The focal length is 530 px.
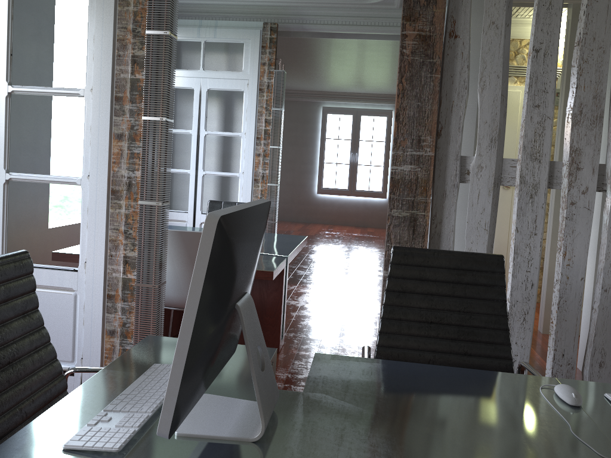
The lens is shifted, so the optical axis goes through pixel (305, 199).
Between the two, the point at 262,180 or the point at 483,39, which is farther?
the point at 262,180

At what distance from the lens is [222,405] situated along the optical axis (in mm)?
1227

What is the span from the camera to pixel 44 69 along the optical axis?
8.49 ft

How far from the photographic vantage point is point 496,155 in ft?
7.43

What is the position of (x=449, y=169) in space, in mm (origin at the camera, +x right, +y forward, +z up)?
(624, 2288, 132)

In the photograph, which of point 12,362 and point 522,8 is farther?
point 522,8

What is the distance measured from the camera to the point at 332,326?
4.37 m

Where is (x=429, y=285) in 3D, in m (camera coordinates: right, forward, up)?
(0.47, 1.98, -0.32)

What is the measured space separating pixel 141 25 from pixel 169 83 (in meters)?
0.30

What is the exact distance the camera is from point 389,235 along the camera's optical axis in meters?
2.30

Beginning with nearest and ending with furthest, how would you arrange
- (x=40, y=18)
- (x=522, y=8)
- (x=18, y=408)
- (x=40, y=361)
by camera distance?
1. (x=18, y=408)
2. (x=40, y=361)
3. (x=40, y=18)
4. (x=522, y=8)

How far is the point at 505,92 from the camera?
7.40 feet

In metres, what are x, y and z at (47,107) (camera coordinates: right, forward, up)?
(-1.27, 2.60, 0.45)

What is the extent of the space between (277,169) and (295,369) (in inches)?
102

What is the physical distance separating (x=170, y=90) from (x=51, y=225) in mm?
909

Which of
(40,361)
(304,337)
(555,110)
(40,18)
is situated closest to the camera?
(40,361)

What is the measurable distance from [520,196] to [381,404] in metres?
1.31

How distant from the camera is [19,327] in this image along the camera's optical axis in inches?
55.9

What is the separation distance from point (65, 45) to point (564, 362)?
2.72 m

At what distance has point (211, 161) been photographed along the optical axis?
6057 mm

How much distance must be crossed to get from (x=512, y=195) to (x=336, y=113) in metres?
6.74

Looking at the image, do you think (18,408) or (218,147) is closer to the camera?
(18,408)

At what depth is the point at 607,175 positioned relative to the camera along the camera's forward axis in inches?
87.5
